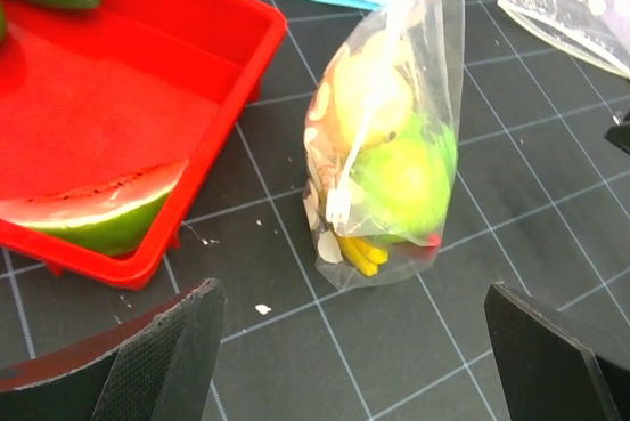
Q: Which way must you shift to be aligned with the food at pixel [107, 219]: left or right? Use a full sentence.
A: For alignment with the food at pixel [107, 219], the direction of travel is left.
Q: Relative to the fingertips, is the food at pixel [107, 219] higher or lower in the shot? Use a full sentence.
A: The food at pixel [107, 219] is higher in the shot.
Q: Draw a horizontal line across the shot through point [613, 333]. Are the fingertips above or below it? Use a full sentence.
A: In the shot, the fingertips are above point [613, 333].
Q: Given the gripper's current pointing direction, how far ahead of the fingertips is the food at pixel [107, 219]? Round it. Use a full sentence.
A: For the fingertips to be even with the food at pixel [107, 219], the arm must advance 13 centimeters.
